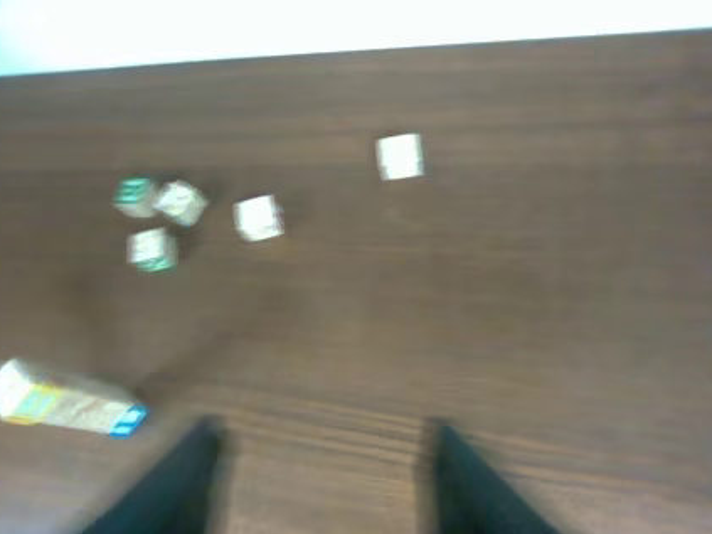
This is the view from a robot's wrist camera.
fingertips to the block at (x=260, y=216), forward component along the approach axis only? (Unit: mm) Answer: 409 mm
Need to know: does aligning with the block at (x=260, y=216) require a leftward move of the jaws? Answer: Yes
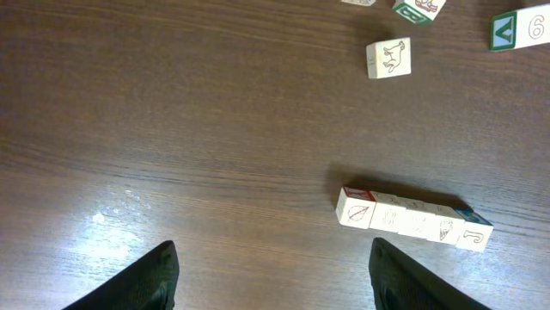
fingertips to the block at (x=415, y=15), forward component along the approach axis only? (Unit: mm) Answer: 196 mm
Need to know: does aligning with the block at (x=415, y=15) require a leftward move of the jaws? Answer: No
